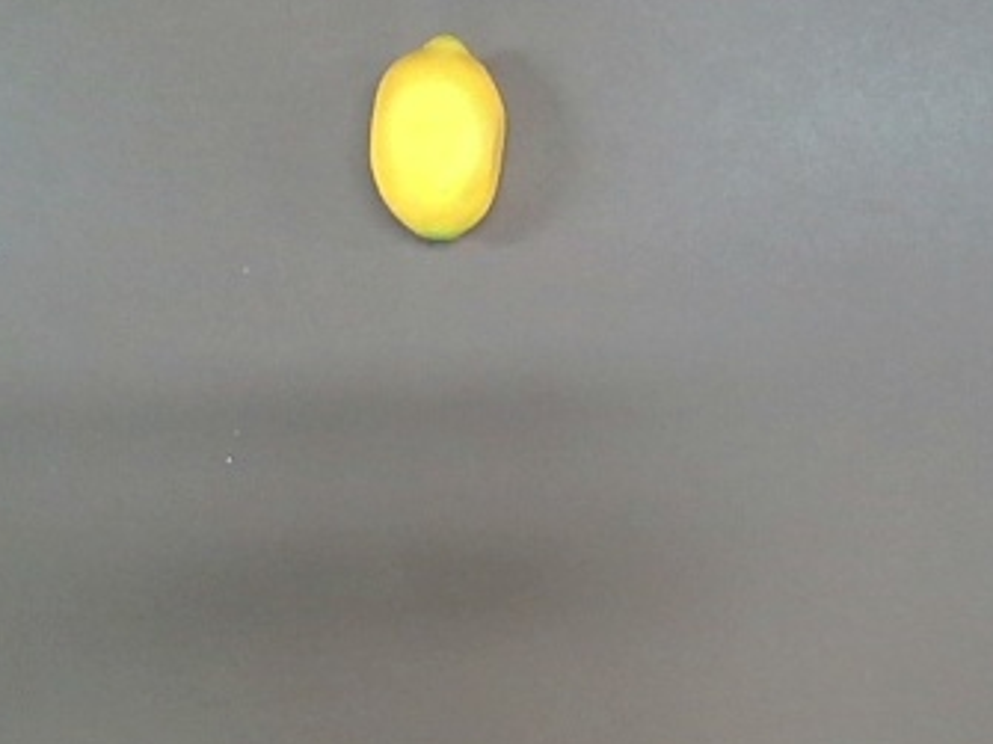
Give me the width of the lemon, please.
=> 6 centimeters
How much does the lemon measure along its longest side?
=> 9 centimeters
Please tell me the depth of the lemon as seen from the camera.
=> 50 centimeters
